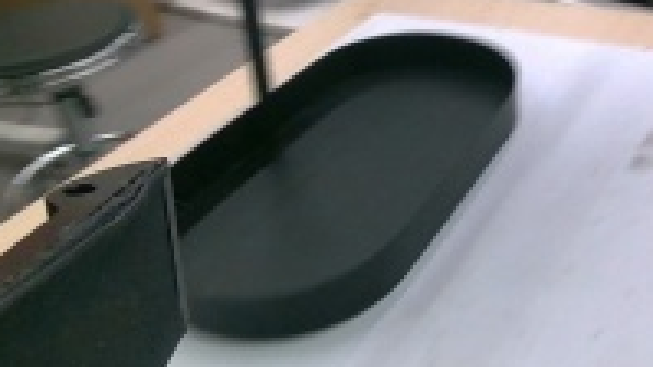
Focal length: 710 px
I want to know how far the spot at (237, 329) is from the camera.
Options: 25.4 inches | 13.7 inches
13.7 inches

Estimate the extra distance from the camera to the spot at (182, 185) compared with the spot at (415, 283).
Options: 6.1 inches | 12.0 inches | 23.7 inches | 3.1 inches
3.1 inches

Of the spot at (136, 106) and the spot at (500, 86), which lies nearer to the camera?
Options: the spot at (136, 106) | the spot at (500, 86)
the spot at (500, 86)

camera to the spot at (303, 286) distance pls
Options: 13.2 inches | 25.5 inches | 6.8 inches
13.2 inches

